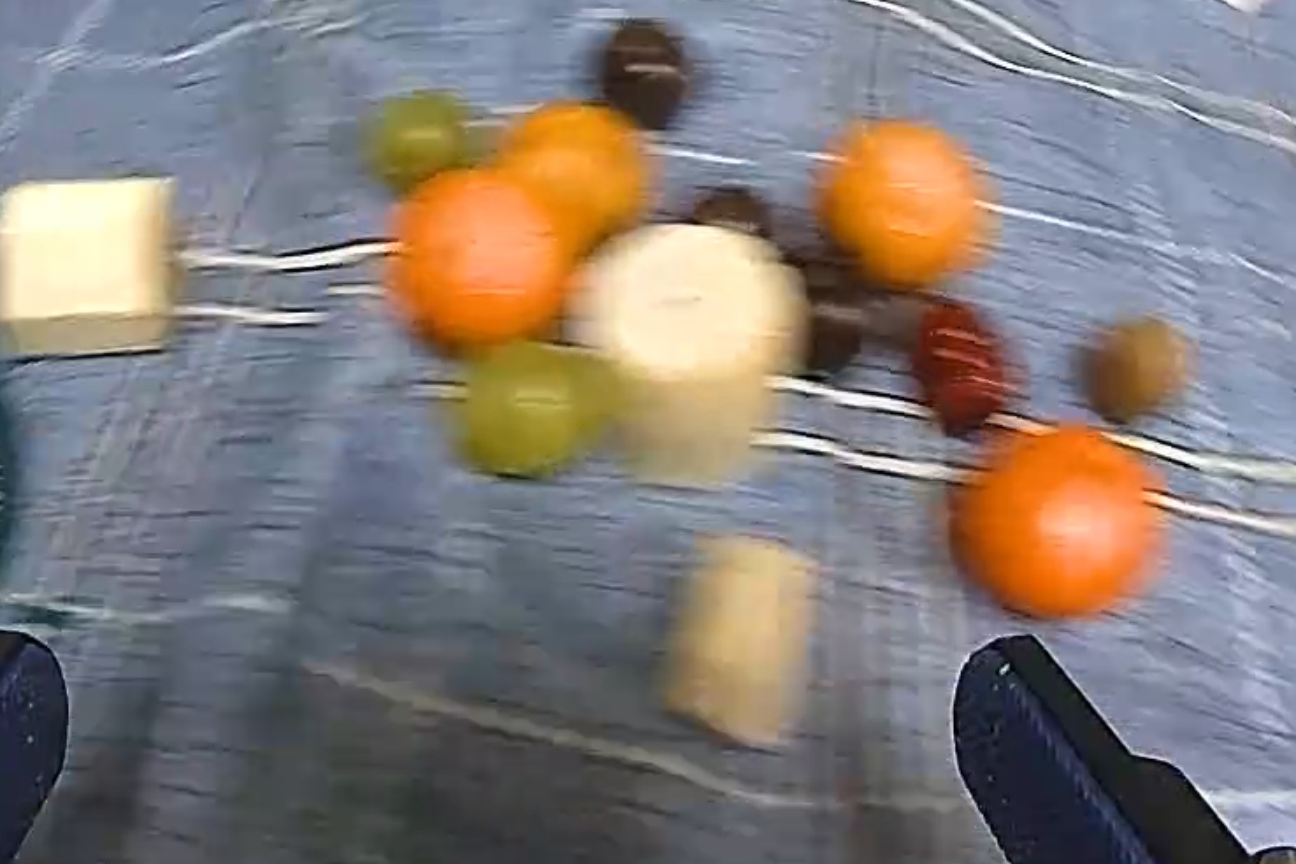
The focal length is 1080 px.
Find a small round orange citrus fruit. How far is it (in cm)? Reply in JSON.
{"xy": [482, 269], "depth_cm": 18.6}
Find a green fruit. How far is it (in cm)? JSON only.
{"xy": [413, 143], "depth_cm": 22.4}
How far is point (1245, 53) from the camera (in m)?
0.310
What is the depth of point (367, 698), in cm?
15.7
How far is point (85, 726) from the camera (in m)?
0.151
